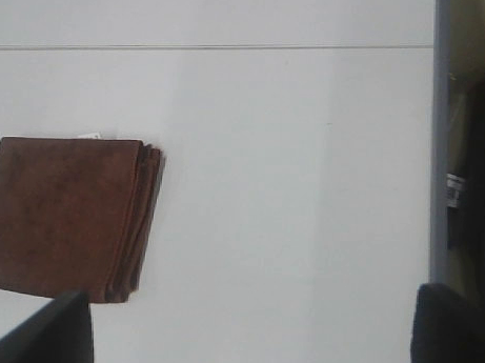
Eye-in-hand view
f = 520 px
> Check whether the folded towel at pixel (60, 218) sits less than 100 centimeters away from the jaw tips.
Yes
